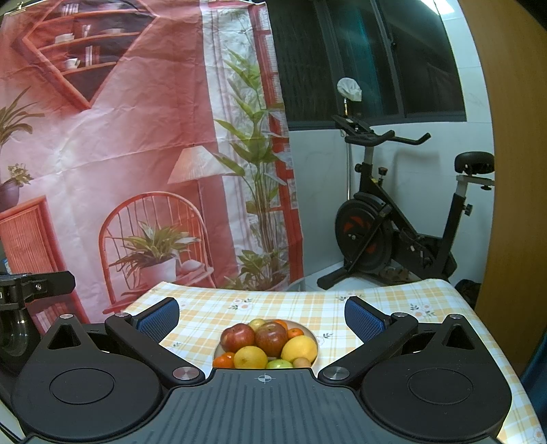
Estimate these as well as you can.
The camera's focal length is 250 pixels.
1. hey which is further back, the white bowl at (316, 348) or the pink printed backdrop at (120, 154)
The pink printed backdrop.
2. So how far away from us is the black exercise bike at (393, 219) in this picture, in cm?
125.5 cm.
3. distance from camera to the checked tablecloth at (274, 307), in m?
0.619 m.
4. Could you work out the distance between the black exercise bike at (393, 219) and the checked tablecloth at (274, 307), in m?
0.977 m.
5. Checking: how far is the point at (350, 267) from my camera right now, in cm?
160.7 cm.
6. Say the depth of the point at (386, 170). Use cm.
122.0 cm.
